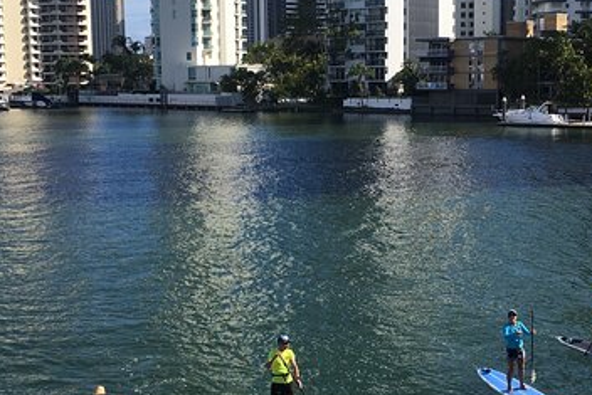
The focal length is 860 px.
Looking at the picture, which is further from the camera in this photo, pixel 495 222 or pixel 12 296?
pixel 495 222

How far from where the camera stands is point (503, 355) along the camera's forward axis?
95.4ft

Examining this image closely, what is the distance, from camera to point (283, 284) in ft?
129

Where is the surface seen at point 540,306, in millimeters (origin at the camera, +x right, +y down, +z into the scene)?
(10059, 4499, 34958)

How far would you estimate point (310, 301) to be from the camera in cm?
3657

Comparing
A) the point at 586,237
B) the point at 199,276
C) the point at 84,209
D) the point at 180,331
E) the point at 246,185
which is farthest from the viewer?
the point at 246,185

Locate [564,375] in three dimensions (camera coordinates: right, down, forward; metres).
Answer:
(8.58, 5.71, 27.16)

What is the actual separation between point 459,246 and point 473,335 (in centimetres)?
1602

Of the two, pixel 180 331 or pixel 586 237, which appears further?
pixel 586 237

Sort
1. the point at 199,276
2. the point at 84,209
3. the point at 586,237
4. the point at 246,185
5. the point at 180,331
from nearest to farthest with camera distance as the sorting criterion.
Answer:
1. the point at 180,331
2. the point at 199,276
3. the point at 586,237
4. the point at 84,209
5. the point at 246,185

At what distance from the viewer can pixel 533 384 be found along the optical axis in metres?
26.2

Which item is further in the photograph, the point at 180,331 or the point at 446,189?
the point at 446,189

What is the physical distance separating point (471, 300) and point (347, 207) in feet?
84.7

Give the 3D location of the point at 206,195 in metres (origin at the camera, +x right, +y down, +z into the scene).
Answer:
(-7.00, -0.12, 68.02)

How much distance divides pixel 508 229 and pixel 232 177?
3413 cm

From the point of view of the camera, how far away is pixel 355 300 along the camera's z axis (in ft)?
120

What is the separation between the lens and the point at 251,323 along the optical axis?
33.7 metres

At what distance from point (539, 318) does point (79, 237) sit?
28260 millimetres

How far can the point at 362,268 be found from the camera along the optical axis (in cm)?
4236

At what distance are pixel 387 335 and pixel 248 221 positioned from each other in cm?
2584

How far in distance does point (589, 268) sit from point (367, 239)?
13077 millimetres

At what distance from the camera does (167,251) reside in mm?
46955

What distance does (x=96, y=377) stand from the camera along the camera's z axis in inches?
1106
